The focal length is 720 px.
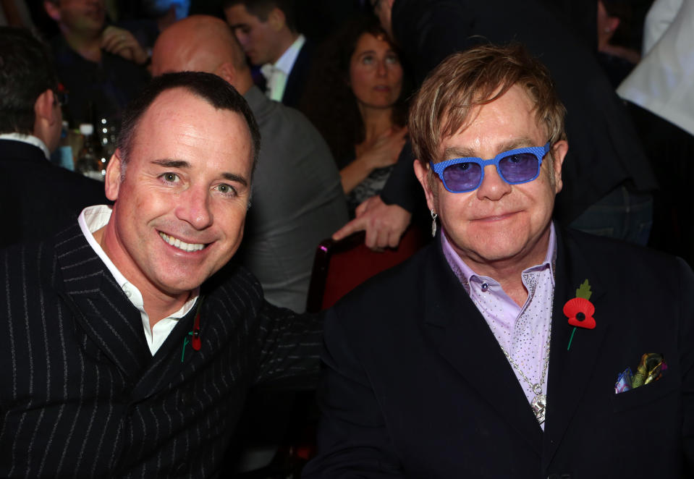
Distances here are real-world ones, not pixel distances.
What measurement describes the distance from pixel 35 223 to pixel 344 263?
117 centimetres

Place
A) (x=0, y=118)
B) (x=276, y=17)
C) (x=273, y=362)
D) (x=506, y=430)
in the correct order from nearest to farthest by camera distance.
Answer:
(x=506, y=430)
(x=273, y=362)
(x=0, y=118)
(x=276, y=17)

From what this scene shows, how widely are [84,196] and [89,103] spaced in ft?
6.14

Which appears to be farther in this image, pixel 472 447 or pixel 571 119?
pixel 571 119

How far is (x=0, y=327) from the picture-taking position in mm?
1666

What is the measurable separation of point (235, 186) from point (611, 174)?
1452 millimetres

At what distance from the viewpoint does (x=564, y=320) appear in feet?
6.12

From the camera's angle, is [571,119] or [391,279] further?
[571,119]

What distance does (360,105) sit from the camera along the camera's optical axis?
495cm

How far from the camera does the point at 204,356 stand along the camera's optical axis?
6.45 feet

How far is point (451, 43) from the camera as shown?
275cm

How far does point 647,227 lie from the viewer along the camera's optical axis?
2770 mm

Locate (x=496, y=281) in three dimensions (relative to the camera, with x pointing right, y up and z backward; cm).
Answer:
(40, -11, -190)

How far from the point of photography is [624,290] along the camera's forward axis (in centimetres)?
191

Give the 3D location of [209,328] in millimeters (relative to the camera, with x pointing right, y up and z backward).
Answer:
(-388, -252, -2027)

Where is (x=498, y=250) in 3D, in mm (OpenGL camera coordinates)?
(381, -28, -1807)

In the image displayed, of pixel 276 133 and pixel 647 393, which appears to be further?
pixel 276 133

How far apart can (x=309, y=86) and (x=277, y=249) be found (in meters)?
2.15

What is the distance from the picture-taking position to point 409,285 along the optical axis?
199 cm

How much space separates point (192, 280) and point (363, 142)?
3175mm

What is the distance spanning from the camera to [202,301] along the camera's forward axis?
209 centimetres

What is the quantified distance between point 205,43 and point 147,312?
2.16 meters

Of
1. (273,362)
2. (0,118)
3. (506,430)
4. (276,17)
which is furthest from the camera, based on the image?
(276,17)
